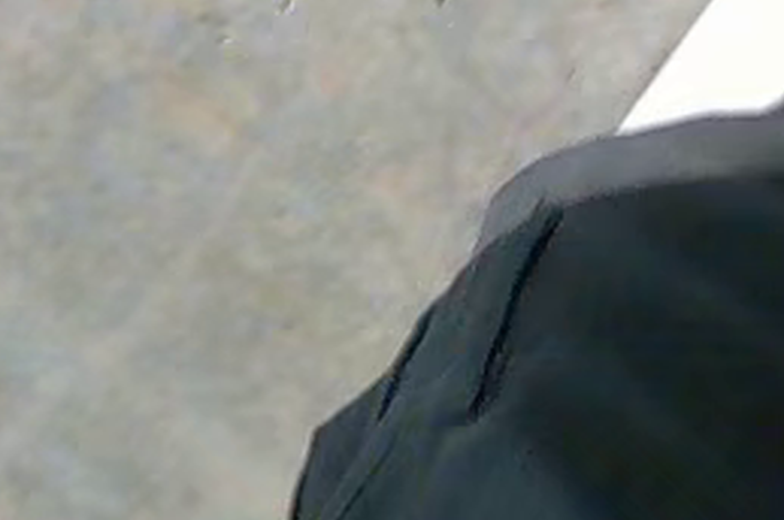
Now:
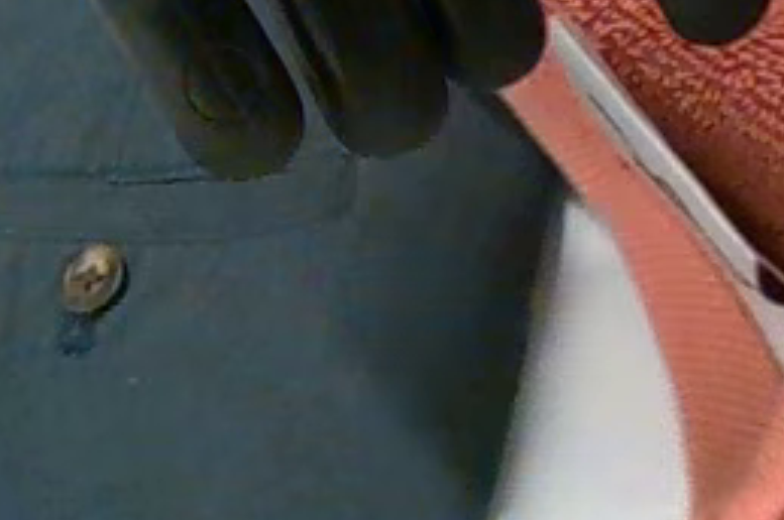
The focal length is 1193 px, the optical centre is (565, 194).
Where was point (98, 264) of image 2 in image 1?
out of view
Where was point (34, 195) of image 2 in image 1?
out of view
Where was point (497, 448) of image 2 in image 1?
out of view
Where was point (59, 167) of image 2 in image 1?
out of view
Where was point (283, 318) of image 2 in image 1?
out of view
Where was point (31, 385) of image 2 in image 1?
out of view
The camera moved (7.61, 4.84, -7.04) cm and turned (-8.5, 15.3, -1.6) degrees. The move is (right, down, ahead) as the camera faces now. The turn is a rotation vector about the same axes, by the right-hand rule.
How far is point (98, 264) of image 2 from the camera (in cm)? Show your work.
Match in image 1: out of view, so can't triangulate
Depth ≈ 24.4 cm
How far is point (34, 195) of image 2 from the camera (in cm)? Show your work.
Match in image 1: out of view, so can't triangulate
Depth ≈ 26.1 cm
